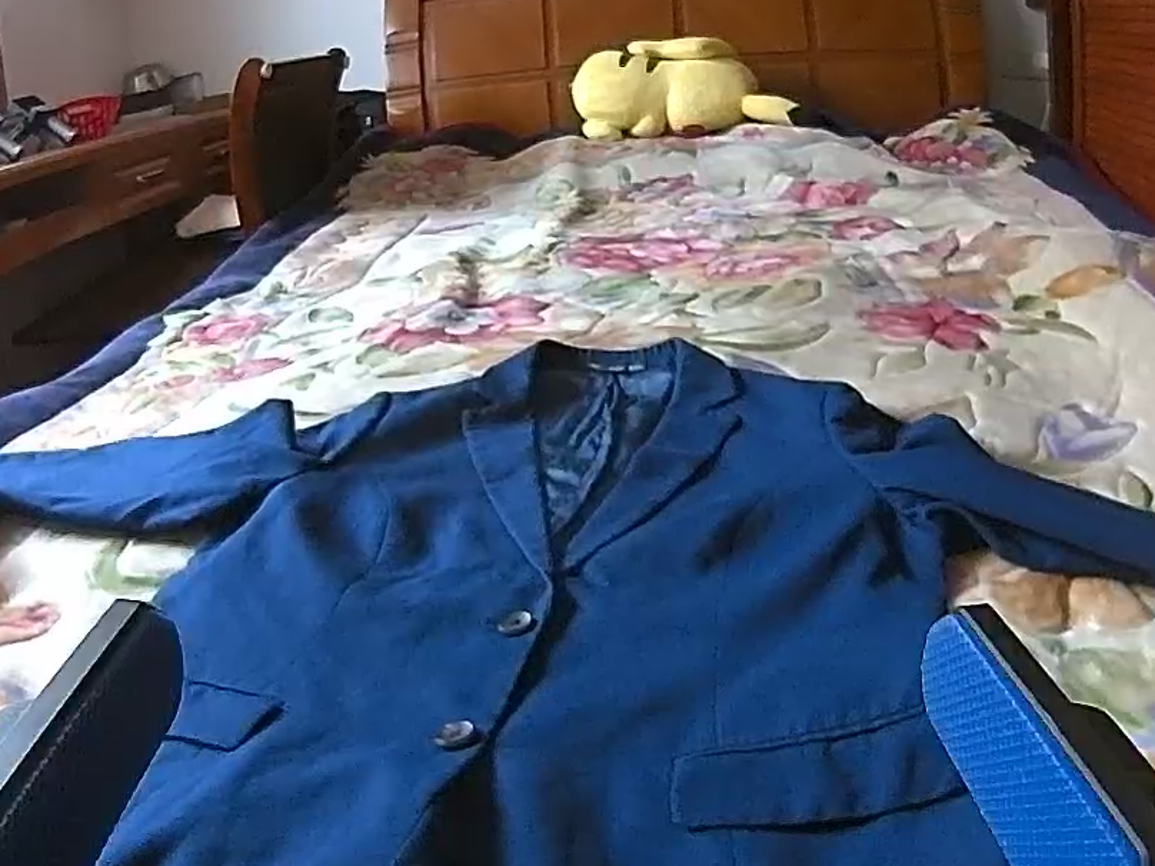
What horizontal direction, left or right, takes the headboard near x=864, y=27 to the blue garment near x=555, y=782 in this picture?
left

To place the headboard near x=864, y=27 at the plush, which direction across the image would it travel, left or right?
left

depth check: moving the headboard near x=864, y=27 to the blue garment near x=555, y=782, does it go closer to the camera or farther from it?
closer

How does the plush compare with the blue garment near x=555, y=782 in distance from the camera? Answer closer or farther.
farther

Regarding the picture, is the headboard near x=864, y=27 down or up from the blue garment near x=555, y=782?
up

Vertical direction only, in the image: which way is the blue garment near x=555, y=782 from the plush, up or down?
down

